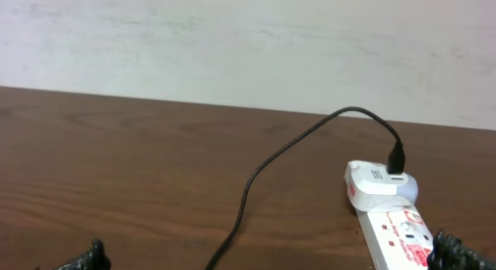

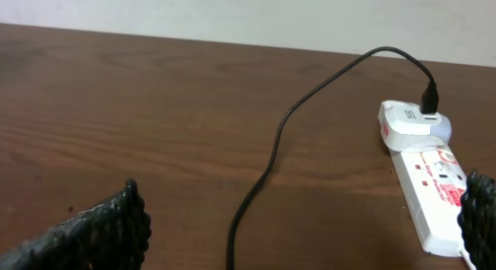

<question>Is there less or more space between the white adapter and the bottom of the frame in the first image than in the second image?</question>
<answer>Less</answer>
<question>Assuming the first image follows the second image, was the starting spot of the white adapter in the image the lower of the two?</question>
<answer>No</answer>
